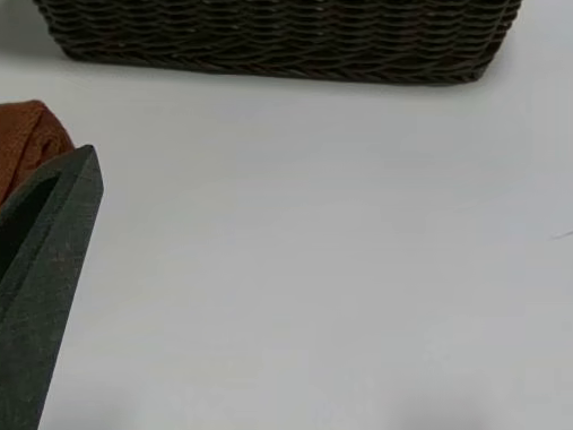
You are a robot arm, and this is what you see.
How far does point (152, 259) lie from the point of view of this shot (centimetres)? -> 28.7 cm
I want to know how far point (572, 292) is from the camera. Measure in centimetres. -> 26.7 cm
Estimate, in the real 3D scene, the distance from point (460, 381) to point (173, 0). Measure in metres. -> 0.230 m
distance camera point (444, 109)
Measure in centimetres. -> 36.5 cm
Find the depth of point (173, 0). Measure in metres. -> 0.361 m
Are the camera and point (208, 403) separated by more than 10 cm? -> Yes
